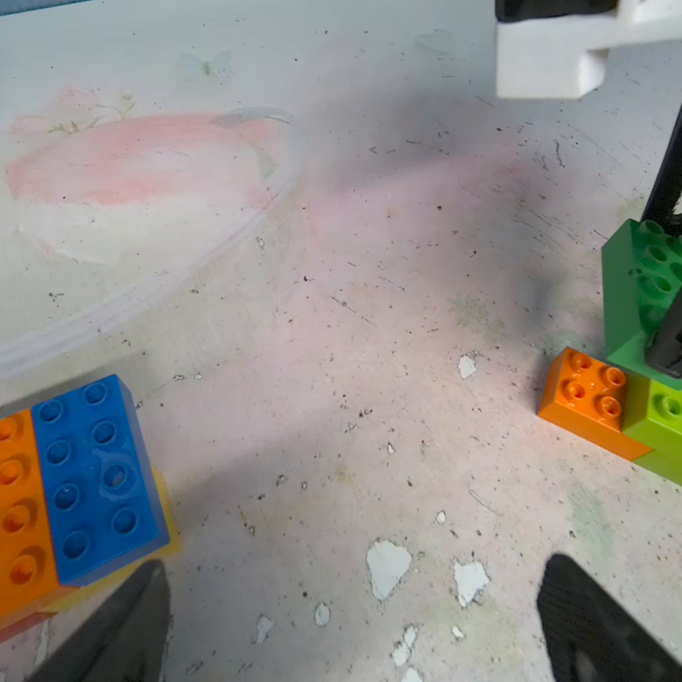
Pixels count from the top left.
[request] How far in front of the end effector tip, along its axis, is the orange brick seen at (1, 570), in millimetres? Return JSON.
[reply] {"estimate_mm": 35}
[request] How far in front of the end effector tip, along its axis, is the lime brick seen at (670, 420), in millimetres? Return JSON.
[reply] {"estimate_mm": 89}
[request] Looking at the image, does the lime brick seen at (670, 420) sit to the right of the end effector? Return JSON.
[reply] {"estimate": true}
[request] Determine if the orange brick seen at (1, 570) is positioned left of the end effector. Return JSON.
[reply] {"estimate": true}
